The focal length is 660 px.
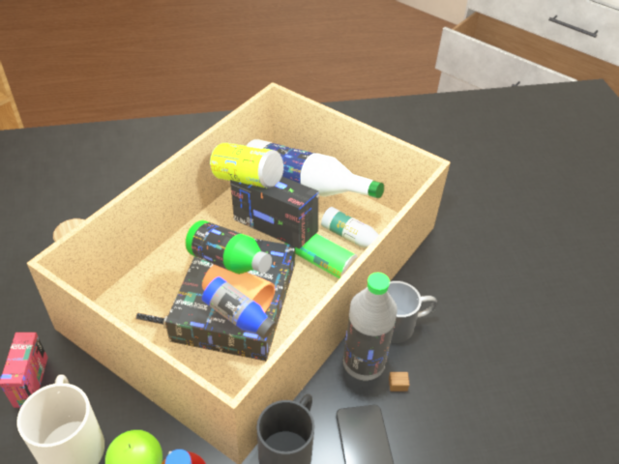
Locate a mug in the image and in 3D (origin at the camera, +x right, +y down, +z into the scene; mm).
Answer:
(59,421), at (-370, 281, 970)

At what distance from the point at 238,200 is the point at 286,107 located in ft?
0.839

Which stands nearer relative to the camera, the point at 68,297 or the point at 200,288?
the point at 68,297

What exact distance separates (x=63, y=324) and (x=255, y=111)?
54.3 cm

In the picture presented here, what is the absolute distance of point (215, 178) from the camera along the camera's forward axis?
128.7 cm

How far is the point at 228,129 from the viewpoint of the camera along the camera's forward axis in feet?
4.094

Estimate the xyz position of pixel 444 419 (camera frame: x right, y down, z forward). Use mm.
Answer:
(209, 290, 1014)

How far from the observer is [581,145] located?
58.72 inches

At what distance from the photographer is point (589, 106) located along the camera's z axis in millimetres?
1596

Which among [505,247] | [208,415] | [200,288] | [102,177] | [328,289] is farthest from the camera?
[102,177]

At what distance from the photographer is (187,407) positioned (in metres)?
0.934

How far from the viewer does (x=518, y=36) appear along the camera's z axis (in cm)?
225.3

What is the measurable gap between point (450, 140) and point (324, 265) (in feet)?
1.655

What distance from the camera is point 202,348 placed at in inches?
42.52

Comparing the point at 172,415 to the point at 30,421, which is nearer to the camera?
the point at 30,421

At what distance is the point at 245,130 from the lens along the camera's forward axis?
51.17 inches

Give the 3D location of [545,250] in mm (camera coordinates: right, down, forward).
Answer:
(456, 36, 1264)

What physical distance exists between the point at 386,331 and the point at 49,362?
54.4 centimetres
